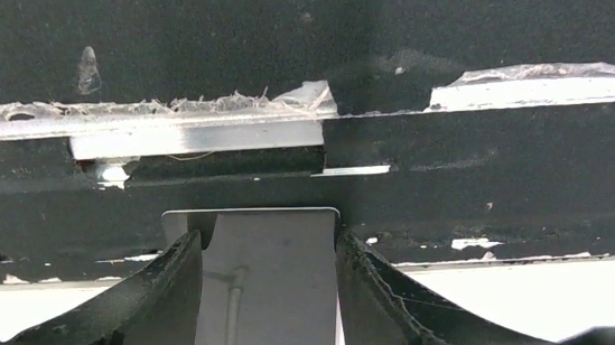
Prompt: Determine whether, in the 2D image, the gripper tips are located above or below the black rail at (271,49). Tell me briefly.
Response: In the 2D image, the gripper tips are below the black rail at (271,49).

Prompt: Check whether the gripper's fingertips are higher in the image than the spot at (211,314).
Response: Yes.

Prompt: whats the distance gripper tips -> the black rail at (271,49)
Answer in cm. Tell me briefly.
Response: Around 6.1 cm, I'd say.

